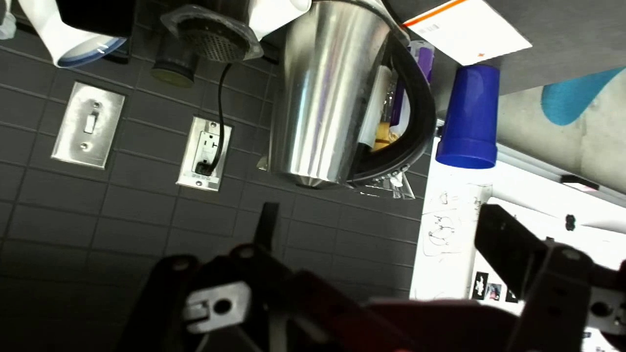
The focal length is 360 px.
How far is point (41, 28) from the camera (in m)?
0.391
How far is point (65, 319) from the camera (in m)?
0.490
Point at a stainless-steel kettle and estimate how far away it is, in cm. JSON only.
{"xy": [342, 40], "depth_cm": 44.4}
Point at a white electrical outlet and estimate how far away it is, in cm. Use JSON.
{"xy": [203, 140], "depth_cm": 57.4}
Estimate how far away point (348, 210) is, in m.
0.699
